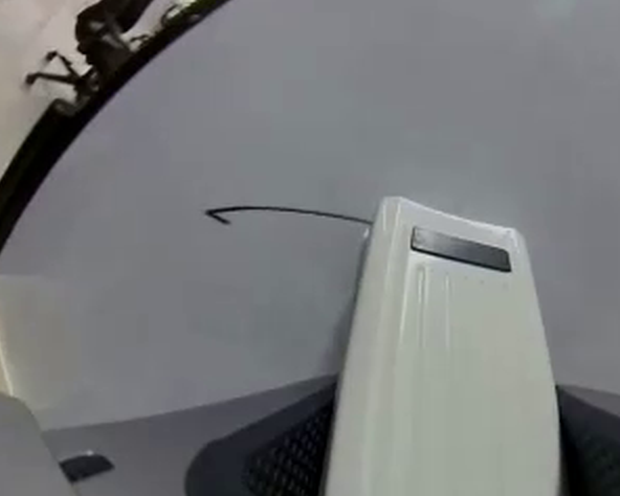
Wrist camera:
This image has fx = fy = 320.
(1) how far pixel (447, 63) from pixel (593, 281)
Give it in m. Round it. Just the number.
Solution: 0.11
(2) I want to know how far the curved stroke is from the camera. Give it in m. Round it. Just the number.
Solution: 0.13
